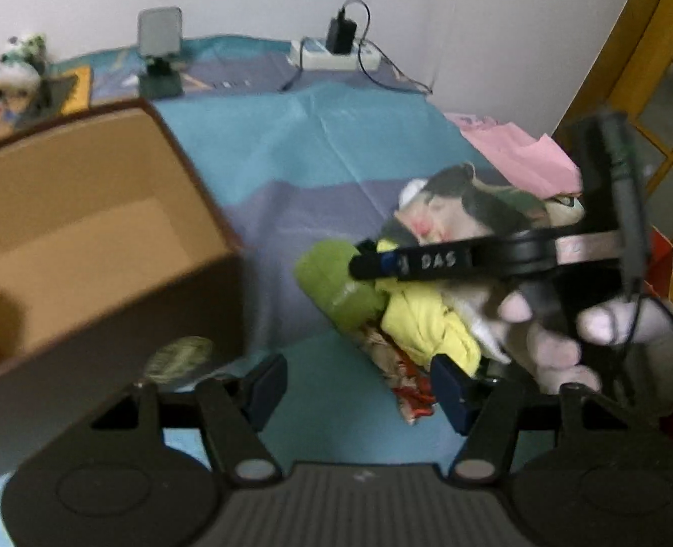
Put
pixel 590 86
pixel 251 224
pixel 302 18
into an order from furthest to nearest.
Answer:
pixel 590 86 → pixel 302 18 → pixel 251 224

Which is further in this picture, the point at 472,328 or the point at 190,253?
the point at 190,253

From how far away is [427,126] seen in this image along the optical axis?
1.749 feet

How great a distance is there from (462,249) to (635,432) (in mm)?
131

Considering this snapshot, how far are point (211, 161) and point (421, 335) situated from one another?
0.291 metres

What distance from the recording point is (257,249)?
304 millimetres

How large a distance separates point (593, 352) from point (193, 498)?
0.188m

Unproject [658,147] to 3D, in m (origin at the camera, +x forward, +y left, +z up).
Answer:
(0.964, -1.213, 0.483)

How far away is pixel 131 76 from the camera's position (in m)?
0.485

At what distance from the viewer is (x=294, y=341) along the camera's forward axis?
0.271 metres

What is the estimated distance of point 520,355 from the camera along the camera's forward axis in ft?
0.644

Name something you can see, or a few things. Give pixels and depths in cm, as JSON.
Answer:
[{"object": "green roll", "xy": [340, 288], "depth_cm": 25.6}, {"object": "yellow cloth", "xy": [426, 328], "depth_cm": 23.4}]

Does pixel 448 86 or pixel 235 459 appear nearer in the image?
pixel 235 459

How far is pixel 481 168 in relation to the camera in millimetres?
495

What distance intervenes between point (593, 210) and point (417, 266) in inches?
3.88

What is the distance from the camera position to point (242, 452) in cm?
6.6

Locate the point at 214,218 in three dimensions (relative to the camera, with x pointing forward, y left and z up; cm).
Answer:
(18.9, 6.5, 2.9)

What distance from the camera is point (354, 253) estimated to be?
26.9cm
